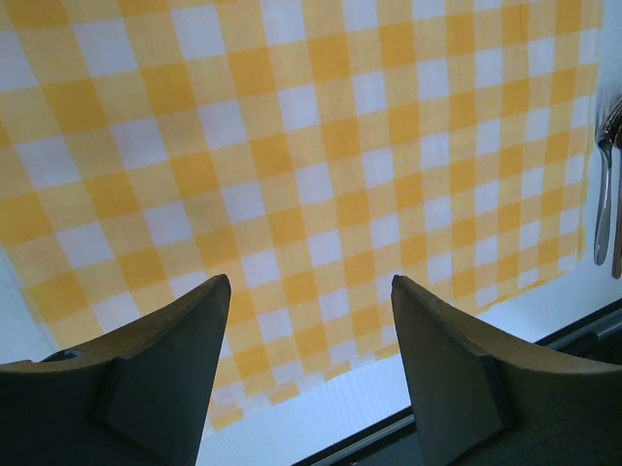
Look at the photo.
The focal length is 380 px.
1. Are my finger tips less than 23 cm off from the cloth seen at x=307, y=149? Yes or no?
Yes.
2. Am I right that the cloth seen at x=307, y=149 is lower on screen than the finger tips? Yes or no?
No.
